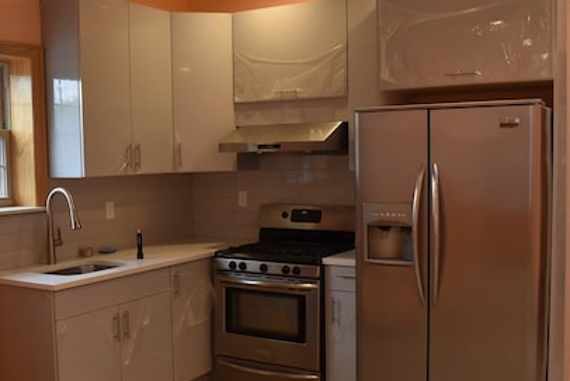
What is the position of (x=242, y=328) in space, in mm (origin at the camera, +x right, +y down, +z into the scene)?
(-266, 855, 4376)

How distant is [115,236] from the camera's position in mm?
4567

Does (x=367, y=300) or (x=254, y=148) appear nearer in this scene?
(x=367, y=300)

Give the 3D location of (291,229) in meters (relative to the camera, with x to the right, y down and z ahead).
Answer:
(0.04, 0.27, 4.85)

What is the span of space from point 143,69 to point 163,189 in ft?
3.30

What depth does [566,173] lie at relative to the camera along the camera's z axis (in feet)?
12.8

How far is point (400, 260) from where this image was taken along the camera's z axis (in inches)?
142

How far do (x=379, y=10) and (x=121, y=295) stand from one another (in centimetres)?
208

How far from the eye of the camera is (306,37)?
439 cm

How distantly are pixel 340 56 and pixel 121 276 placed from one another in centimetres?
183

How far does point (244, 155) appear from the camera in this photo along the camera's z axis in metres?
4.92

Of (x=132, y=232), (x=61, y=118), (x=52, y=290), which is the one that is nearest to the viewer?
(x=52, y=290)

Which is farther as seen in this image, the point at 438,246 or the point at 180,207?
the point at 180,207

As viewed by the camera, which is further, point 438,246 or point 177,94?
point 177,94

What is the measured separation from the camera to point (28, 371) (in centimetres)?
349

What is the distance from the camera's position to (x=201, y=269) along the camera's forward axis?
173 inches

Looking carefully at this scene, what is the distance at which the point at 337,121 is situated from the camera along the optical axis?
14.2ft

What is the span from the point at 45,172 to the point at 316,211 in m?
1.77

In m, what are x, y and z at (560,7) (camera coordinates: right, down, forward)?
(1.35, -0.89, 3.61)

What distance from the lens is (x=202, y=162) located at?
464 centimetres

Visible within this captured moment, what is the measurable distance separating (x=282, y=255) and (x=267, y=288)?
0.22m

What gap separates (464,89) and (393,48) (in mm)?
550

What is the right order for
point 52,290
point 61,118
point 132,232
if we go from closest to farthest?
point 52,290, point 61,118, point 132,232
